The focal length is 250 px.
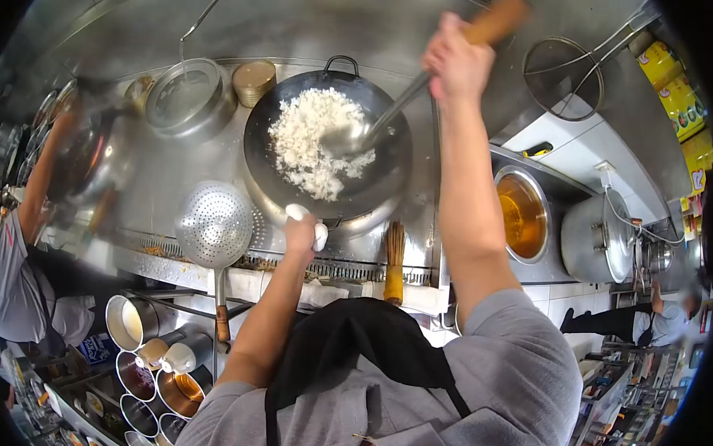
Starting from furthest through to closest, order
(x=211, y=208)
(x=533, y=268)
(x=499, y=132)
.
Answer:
(x=533, y=268), (x=211, y=208), (x=499, y=132)

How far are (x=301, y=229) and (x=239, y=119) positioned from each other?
61.2 centimetres

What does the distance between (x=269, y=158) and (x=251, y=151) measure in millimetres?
58

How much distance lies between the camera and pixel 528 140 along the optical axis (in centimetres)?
62.9

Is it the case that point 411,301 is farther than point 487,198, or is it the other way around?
point 411,301

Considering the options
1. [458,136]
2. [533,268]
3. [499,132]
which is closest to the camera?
[458,136]

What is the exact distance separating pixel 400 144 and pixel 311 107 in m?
0.283

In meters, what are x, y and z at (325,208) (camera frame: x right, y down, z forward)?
(-0.080, -0.037, 0.649)

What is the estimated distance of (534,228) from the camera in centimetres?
70.8

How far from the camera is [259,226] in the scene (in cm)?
74.1

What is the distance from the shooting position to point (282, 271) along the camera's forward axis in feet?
1.364

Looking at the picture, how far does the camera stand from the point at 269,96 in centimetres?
58.7

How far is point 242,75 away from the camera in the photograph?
0.715m

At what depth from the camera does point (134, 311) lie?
46.7 cm

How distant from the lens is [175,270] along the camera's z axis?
0.606 metres

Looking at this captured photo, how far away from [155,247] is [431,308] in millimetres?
955

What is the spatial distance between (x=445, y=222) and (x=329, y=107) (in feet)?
1.741

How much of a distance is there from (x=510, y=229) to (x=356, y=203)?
1.646ft

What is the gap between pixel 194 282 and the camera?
618 mm

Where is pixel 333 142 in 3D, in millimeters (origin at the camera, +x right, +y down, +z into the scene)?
(-51, -181, 536)

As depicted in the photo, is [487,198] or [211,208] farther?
[211,208]

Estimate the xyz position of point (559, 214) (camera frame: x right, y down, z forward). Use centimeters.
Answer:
(93.2, -4.4, 85.6)

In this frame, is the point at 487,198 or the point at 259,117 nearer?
the point at 487,198
